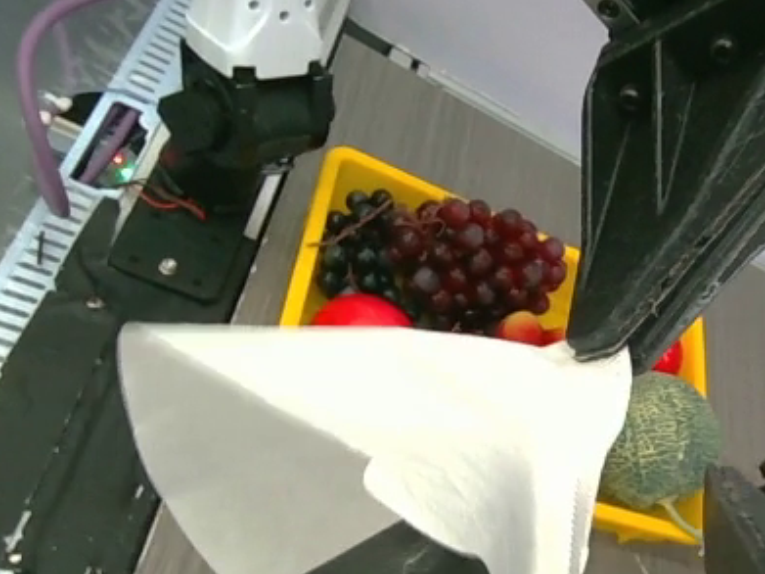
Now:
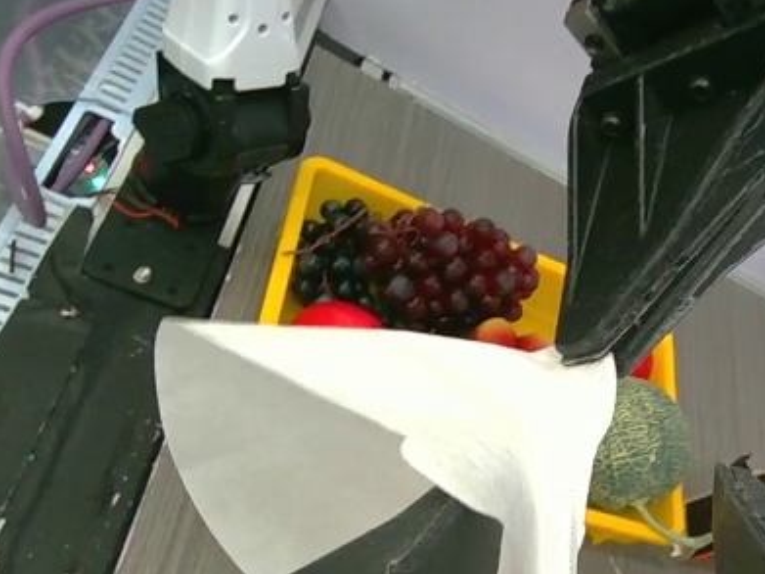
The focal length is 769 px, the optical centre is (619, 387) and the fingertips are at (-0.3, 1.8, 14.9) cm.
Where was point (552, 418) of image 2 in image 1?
[560, 419]
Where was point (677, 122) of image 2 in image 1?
[700, 90]
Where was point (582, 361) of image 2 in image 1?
[595, 356]
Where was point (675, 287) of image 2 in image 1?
[697, 270]
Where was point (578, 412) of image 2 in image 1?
[588, 412]
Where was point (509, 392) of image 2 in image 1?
[512, 393]
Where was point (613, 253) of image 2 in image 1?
[629, 236]
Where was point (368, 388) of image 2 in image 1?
[343, 399]
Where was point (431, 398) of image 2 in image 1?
[417, 406]
